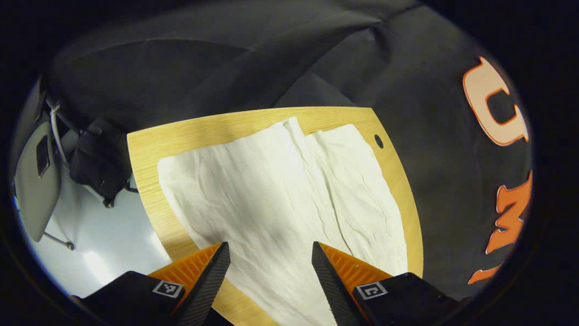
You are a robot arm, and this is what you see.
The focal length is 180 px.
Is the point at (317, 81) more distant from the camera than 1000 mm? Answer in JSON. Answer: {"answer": false}
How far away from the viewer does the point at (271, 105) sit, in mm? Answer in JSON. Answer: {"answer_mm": 755}
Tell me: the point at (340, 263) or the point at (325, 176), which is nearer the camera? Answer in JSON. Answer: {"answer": "point at (340, 263)"}
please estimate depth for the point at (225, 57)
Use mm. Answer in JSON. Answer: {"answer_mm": 406}
